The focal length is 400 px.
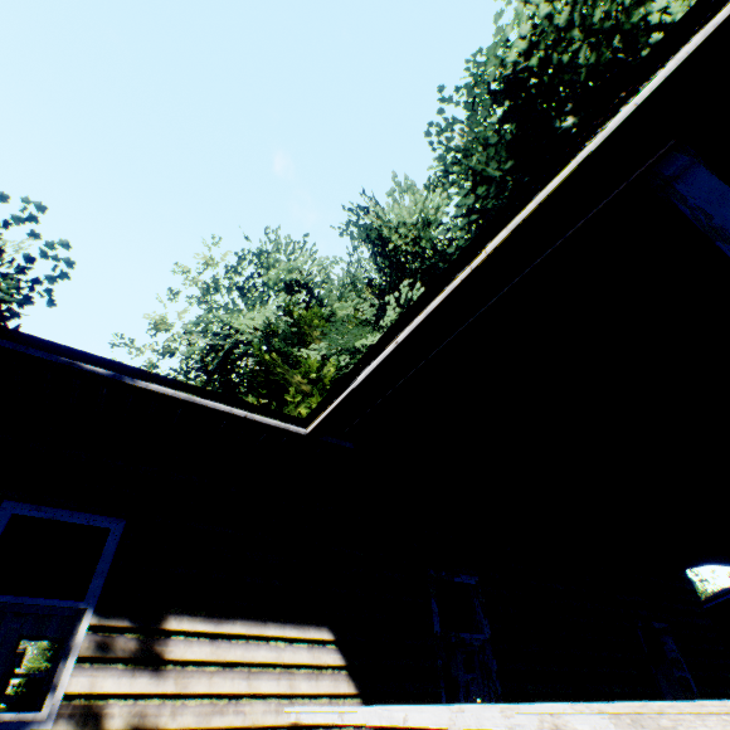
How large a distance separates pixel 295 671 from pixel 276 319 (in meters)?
13.7

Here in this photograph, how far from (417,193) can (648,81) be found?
11.7 metres

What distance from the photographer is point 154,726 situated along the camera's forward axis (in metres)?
3.41

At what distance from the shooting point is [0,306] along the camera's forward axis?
29.9 m

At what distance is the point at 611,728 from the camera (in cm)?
174

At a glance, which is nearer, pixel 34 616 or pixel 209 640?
pixel 209 640

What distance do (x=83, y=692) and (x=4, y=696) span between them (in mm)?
77678

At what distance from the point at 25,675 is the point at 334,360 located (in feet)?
41.9

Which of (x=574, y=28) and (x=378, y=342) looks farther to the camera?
(x=574, y=28)

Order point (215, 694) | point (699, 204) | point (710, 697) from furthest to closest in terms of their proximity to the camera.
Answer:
point (710, 697) > point (215, 694) > point (699, 204)

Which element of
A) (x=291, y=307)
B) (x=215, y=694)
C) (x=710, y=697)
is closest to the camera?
(x=215, y=694)

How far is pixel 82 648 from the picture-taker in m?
3.43

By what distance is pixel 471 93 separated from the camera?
41.4 feet

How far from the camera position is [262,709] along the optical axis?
388cm

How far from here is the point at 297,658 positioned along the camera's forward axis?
4272mm

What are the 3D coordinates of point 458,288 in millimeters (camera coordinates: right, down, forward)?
(674, -554, 2908)

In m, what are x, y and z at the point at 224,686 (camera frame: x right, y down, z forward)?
(-1.33, 3.05, 3.81)

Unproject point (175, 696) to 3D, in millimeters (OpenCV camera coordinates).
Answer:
(-1695, 2958, 3588)

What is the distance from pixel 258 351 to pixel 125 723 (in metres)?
13.7

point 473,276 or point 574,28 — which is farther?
point 574,28

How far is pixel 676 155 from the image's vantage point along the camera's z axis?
2301 mm

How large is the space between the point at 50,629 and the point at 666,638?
14.4 m

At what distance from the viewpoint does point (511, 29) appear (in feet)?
30.4
